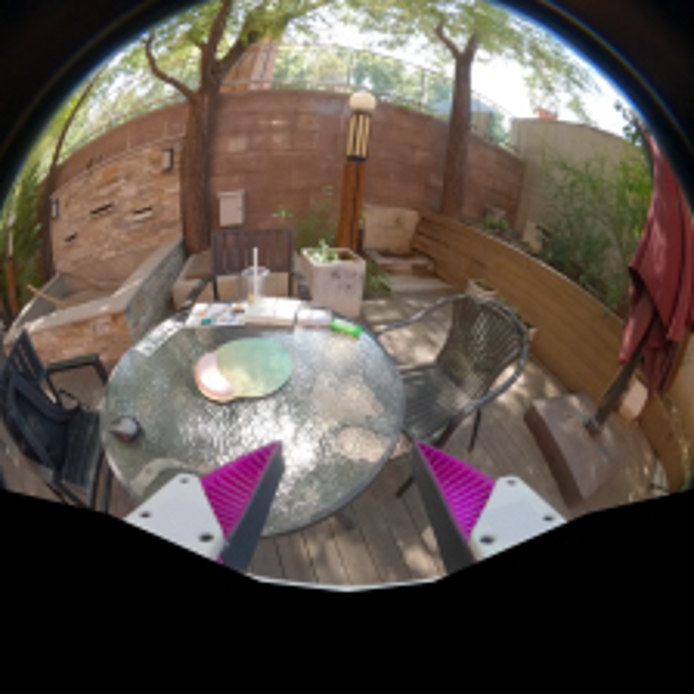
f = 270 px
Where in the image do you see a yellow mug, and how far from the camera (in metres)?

I can't answer that: there isn't a yellow mug in the photo.

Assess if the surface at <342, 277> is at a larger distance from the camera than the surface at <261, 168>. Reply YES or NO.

NO.

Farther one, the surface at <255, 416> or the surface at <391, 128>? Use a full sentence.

Comparing the surface at <391, 128> and the surface at <255, 416>, the more distant object is the surface at <391, 128>.

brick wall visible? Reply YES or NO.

YES.

